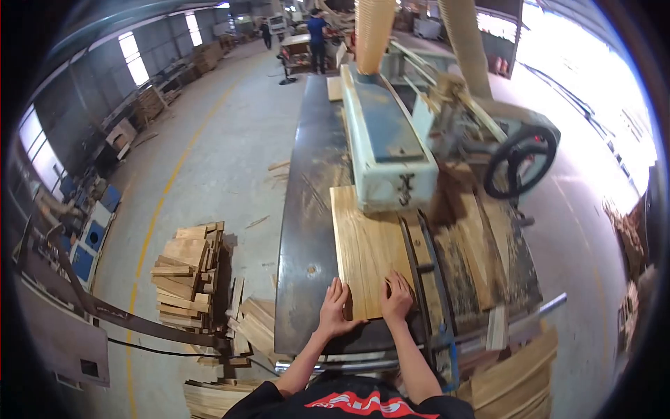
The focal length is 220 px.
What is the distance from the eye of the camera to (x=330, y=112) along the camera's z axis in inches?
48.25

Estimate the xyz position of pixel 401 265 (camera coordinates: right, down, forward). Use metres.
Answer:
(0.212, 0.163, 0.635)

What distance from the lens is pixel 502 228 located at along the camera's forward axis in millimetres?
664

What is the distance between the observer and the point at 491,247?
600 mm

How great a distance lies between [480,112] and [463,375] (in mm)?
895

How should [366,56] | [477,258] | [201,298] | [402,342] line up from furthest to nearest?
1. [201,298]
2. [366,56]
3. [477,258]
4. [402,342]

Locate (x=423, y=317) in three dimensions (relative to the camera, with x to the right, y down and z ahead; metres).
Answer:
(0.254, 0.291, 0.516)

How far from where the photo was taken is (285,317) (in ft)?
1.944

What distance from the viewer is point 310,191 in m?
0.864

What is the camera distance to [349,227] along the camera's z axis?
74.1cm

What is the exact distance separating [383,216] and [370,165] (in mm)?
215

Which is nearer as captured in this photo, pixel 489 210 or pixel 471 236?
pixel 471 236

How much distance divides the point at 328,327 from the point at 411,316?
0.250m

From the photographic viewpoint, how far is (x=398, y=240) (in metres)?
0.687

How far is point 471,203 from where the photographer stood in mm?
720

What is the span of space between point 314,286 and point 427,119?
25.05 inches

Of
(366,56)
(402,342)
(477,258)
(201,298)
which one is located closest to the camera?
(402,342)

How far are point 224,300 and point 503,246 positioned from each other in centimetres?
175.2

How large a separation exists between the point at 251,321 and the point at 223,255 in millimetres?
607

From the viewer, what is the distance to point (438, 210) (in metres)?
0.766

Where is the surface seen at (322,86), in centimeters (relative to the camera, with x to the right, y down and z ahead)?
(-8.9, -99.3, 145.8)

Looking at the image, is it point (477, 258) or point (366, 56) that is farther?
point (366, 56)
